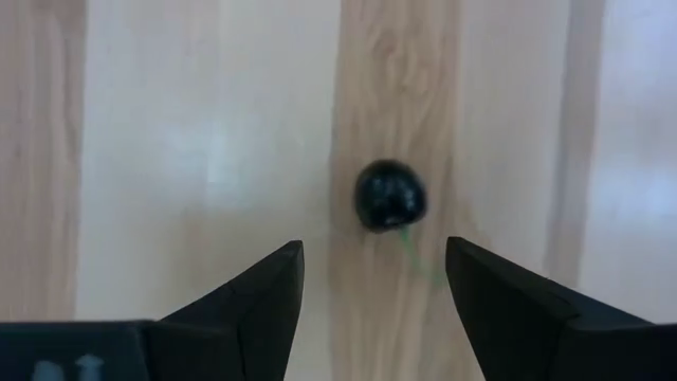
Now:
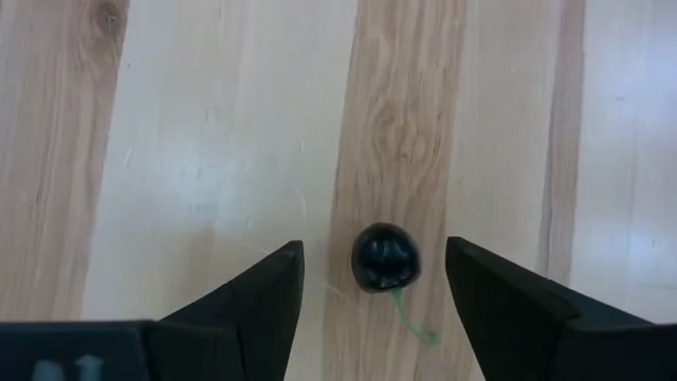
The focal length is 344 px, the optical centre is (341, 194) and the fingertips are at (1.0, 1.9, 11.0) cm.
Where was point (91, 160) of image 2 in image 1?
[69, 109]
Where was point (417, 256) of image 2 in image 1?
[423, 193]
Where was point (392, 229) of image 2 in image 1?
[396, 165]
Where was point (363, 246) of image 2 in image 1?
[365, 185]
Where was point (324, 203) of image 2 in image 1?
[321, 143]
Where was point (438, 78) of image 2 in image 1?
[441, 0]
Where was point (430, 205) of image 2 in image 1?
[435, 140]
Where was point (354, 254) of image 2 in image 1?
[357, 194]
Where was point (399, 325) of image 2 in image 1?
[407, 265]
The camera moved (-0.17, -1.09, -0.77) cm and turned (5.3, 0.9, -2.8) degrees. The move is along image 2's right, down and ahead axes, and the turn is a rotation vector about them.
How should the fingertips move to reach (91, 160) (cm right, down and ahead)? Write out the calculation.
In image 1: (69, 109)
Lens distortion: small
Without the rotation = (69, 109) rotated by (-5.3, -0.9, 2.8) degrees = (69, 128)
Shift in y = 128 - 160 = -32 px
Pixels from centre = 128 - 194 = -66 px
Depth = (focal length · move down - pixels from centre · move ahead) / shift = (344 · (-1.09) - (-66) · (-0.77)) / (-32) = (-374.96 - 50.82) / (-32) = -425.78 / (-32) = 13.3 cm
Right of the camera = (x - centre x) · depth / focal length = (91 - 341) · 13.3 / 344 = -9.7 cm
Down from the camera = (y - centre y) · depth / focal length = (160 - 194) · 13.3 / 344 = -1.3 cm
From the fingertips = (right, down, depth) - fingertips = (-9.7, -1.3, 13.3) - (1.0, 1.9, 11.0) = (-10.7, -3.2, 2.3) cm
Is that point where the fingertips would close? no
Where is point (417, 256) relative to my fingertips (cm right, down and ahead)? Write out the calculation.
In image 1: (423, 193)
Lens distortion: small
Without the rotation = (423, 193) rotated by (-5.3, -0.9, 2.8) degrees = (417, 229)
Shift in y = 229 - 256 = -27 px
Pixels from centre = 229 - 194 = 35 px
Depth = (focal length · move down - pixels from centre · move ahead) / shift = (344 · (-1.09) - 35 · (-0.77)) / (-27) = (-374.96 - (-26.95)) / (-27) = -348.01 / (-27) = 12.9 cm
Right of the camera = (x - centre x) · depth / focal length = (417 - 341) · 12.9 / 344 = 2.9 cm
Down from the camera = (y - centre y) · depth / focal length = (256 - 194) · 12.9 / 344 = 2.3 cm
From the fingertips = (right, down, depth) - fingertips = (2.9, 2.3, 12.9) - (1.0, 1.9, 11.0) = (1.9, 0.4, 1.9) cm
Is that point where the fingertips would close? no
